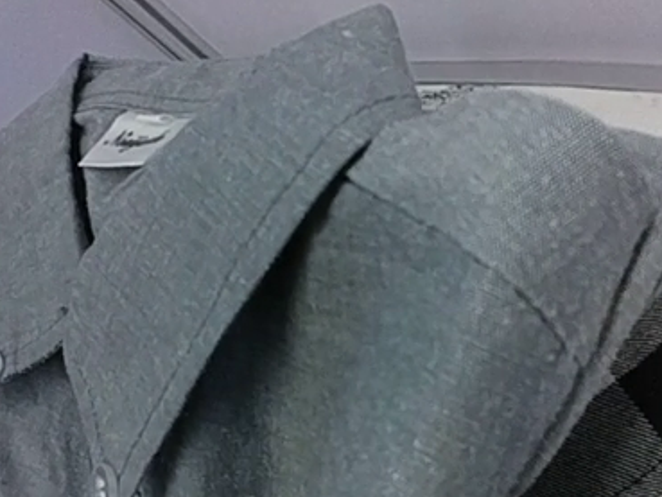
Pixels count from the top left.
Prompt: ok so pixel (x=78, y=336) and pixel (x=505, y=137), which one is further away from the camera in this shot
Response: Of pixel (x=78, y=336) and pixel (x=505, y=137), the one with the larger depth is pixel (x=78, y=336).

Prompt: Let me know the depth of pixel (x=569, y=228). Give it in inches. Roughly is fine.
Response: In this image, the depth of pixel (x=569, y=228) is roughly 3 inches.

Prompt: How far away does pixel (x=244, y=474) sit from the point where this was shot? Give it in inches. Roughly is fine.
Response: The range from the camera to pixel (x=244, y=474) is 4 inches.

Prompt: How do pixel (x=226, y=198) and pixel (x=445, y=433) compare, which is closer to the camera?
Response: When pixel (x=226, y=198) and pixel (x=445, y=433) are compared by distance to the camera, the closer is pixel (x=445, y=433).

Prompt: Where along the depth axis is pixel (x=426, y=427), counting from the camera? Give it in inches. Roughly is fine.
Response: The depth of pixel (x=426, y=427) is 3 inches.

